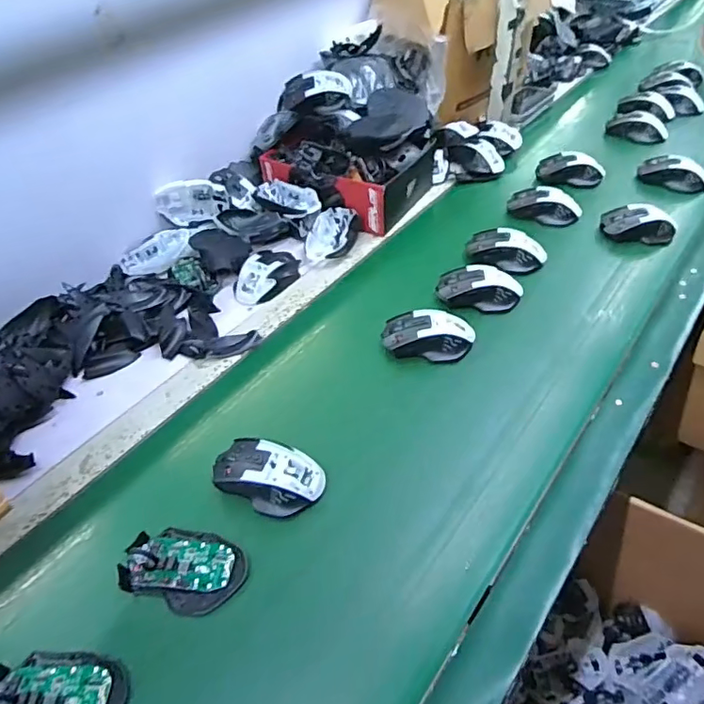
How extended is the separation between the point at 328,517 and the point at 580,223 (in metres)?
0.630

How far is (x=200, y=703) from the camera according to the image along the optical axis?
43.9 cm

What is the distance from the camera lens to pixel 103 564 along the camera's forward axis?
0.495 meters

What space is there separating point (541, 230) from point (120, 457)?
0.718m

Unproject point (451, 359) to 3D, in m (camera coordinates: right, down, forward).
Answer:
(0.127, 0.010, 0.677)

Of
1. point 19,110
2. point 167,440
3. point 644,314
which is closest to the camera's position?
point 167,440

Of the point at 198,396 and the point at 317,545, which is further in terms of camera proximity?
the point at 198,396

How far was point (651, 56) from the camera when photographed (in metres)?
1.622

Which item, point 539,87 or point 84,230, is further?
point 539,87

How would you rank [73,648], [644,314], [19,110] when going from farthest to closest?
[19,110] → [644,314] → [73,648]

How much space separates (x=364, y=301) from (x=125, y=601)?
464mm

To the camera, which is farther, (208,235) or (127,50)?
(127,50)

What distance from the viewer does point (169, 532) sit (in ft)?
1.723

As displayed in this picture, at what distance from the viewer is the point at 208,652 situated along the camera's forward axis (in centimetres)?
45.7

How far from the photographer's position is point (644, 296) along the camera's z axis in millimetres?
749

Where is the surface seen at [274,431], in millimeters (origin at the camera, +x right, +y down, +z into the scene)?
(-93, 96, 637)

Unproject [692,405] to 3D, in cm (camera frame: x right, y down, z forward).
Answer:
(59.8, 9.4, 91.6)

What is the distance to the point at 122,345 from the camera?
0.724 metres

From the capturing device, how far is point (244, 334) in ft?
2.365

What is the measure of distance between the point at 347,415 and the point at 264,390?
0.358 ft

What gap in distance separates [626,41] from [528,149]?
659mm

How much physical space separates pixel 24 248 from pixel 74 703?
0.673m

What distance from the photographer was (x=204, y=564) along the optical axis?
496 mm
